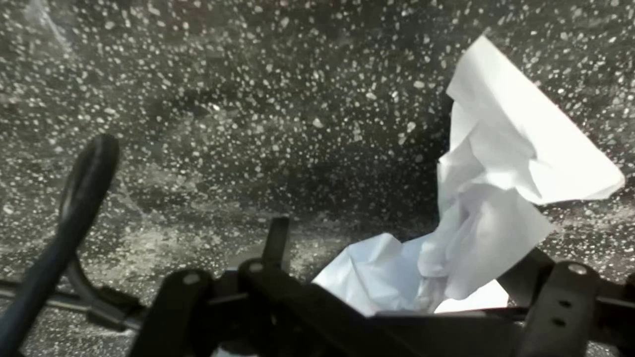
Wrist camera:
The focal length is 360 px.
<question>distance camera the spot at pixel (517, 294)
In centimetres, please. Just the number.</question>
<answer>13.3</answer>
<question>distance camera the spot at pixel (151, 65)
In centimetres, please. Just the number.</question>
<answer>14.2</answer>
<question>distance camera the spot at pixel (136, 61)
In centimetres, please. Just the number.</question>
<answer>14.1</answer>
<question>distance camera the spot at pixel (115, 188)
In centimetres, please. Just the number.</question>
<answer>17.9</answer>
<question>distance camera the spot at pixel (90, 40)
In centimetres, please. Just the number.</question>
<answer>13.8</answer>
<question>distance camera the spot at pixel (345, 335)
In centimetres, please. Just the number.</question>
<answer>8.0</answer>
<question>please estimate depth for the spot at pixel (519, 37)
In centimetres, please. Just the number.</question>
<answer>12.9</answer>
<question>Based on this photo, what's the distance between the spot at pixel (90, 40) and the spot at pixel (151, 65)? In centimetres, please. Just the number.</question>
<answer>2.3</answer>
